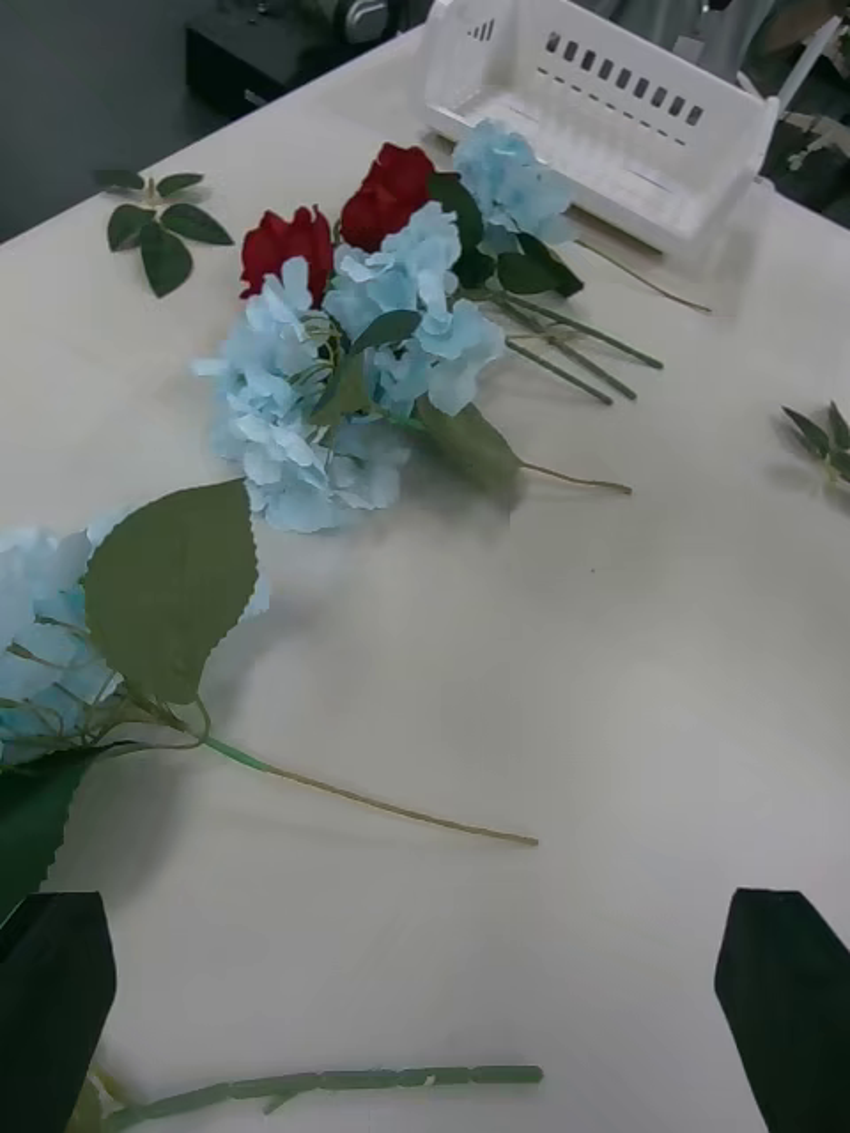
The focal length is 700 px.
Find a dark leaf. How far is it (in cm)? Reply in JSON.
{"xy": [158, 595], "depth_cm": 29.2}
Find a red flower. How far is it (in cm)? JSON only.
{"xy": [273, 241], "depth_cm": 47.8}
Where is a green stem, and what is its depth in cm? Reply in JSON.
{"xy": [275, 1091], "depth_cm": 27.3}
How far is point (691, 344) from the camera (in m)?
0.680
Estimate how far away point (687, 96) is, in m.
0.845
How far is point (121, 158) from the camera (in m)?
1.895
